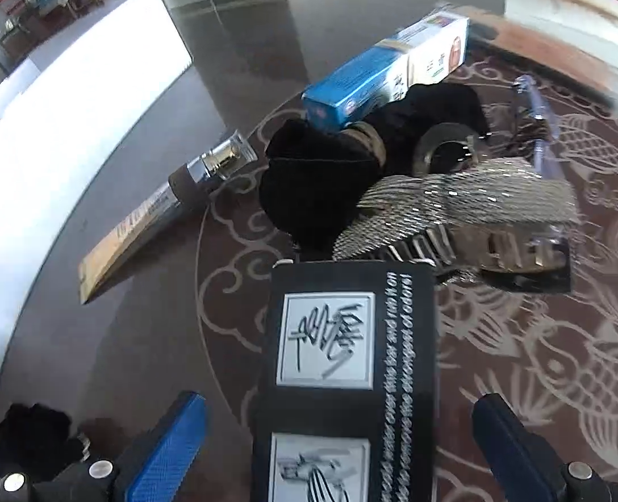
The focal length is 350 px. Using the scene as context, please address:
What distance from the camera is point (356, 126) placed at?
0.146 meters

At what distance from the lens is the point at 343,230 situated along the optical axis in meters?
0.144

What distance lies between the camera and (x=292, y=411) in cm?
10.1

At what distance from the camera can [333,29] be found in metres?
0.302

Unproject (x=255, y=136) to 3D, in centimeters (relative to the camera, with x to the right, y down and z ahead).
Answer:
(-3.8, -8.1, 23.6)

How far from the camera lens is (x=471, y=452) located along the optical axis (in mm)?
114

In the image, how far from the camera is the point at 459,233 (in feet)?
0.355

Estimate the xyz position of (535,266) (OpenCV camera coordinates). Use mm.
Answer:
(81, 3, 107)

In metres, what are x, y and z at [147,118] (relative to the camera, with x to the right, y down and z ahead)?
(-0.148, -0.125, 0.282)

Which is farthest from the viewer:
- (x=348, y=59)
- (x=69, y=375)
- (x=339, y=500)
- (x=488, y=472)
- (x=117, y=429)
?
(x=348, y=59)

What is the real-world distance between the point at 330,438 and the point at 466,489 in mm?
71

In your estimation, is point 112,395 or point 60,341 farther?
point 60,341

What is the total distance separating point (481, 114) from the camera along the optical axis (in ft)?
0.496

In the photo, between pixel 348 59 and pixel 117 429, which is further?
pixel 348 59

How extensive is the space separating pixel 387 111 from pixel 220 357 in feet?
0.459

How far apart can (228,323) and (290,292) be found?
6.6cm

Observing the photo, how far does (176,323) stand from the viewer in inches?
7.01

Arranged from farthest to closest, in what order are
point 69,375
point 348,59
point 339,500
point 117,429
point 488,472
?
point 348,59
point 69,375
point 117,429
point 488,472
point 339,500

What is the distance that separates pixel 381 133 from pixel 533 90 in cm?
12.4

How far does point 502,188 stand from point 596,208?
4.65 inches

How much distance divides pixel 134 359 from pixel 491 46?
0.349 metres

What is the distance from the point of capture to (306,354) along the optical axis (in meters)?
0.108
